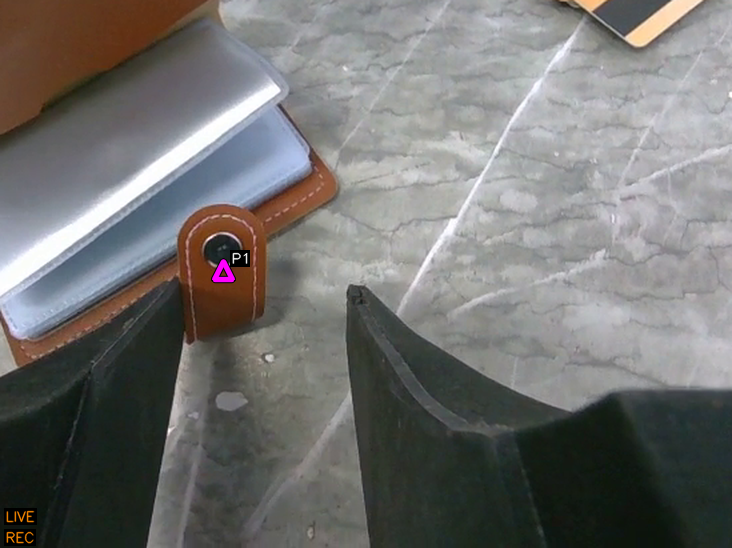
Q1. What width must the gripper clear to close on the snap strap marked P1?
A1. 0.022 m

